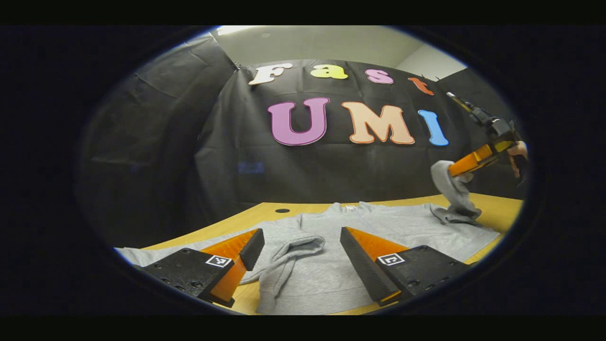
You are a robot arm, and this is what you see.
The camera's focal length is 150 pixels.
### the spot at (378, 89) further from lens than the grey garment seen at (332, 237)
Yes

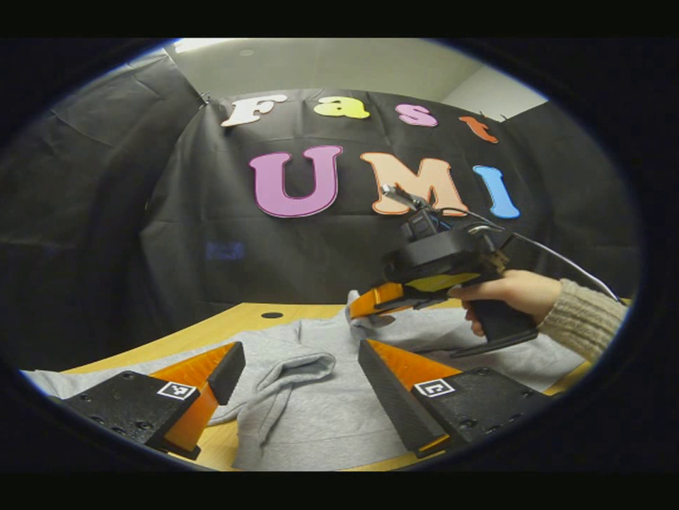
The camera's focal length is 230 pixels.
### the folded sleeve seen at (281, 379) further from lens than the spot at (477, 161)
No

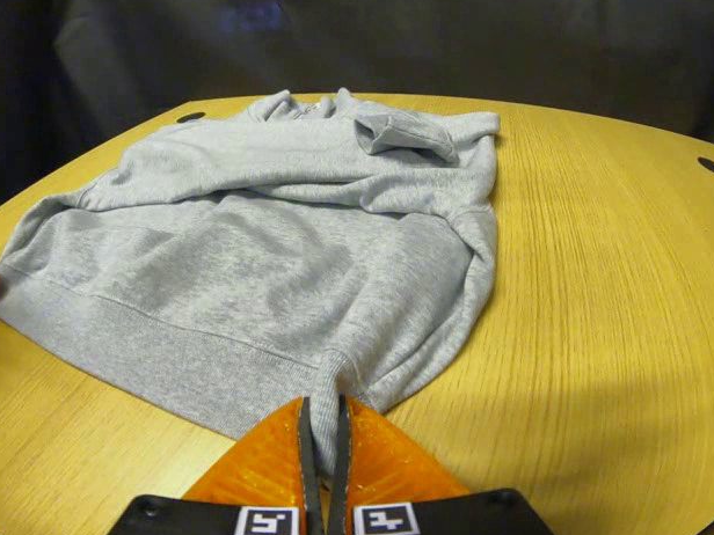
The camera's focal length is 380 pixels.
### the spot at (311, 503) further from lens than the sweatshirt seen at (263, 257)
No

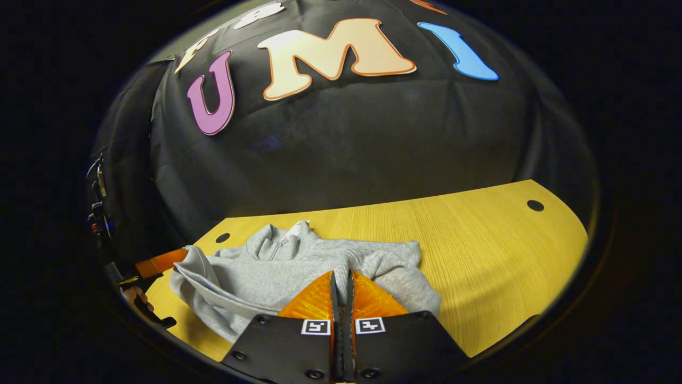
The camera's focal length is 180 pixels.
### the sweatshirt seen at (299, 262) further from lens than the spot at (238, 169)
No

